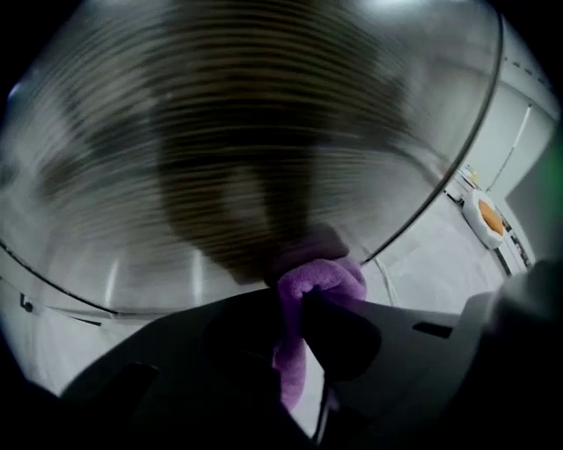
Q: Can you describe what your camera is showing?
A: A dark gripper is holding a purple cloth against a large, shiny, curved surface with a blurry dark reflection in it, and a pale room is visible beyond.
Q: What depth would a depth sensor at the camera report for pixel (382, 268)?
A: The photo places pixel (382, 268) at a depth of 395mm.
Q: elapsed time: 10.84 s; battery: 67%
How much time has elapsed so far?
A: 10.84 s
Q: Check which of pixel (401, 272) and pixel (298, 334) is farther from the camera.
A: From the camera's viewpoint, the farther of pixel (401, 272) and pixel (298, 334) is pixel (401, 272).
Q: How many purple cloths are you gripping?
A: You can see one purple cloth in my gripper.
